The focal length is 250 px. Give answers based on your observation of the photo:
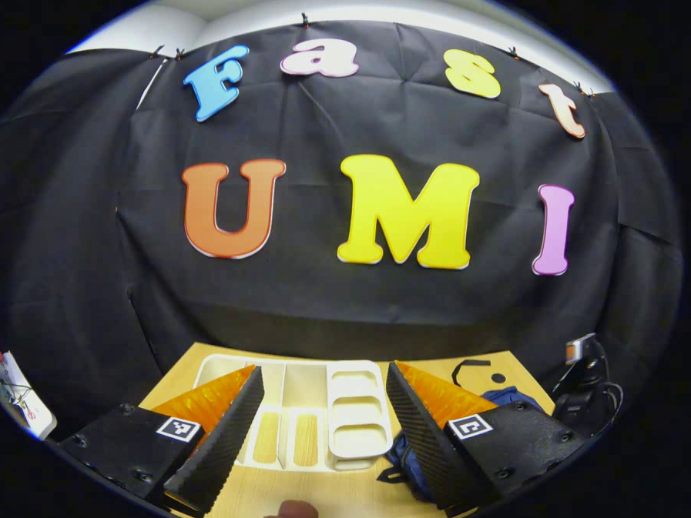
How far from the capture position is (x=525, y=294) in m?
0.572

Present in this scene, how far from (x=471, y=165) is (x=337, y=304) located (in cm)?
53.2

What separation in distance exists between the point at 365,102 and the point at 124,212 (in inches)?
30.68

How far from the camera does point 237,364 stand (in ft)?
1.218

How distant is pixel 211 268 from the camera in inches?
23.36

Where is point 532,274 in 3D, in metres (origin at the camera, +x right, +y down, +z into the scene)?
(0.540, 0.043, 0.551)

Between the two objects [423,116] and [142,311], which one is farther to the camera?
[142,311]

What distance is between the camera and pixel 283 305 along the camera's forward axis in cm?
61.1

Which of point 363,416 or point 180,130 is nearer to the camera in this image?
point 363,416

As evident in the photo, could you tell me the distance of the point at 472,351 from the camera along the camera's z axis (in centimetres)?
65.1

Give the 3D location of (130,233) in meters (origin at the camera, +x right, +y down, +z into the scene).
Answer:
(-0.648, -0.097, 0.527)

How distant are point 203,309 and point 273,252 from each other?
30.5 centimetres

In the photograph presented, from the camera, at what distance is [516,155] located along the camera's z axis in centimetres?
49.5

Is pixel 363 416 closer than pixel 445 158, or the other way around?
pixel 363 416

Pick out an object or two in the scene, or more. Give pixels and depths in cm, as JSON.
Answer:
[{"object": "bookshelf", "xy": [355, 407], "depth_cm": 32.1}]

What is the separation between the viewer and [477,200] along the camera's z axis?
53.7 centimetres

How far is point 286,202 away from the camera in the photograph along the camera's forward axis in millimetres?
558

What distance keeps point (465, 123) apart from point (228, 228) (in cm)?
70.3
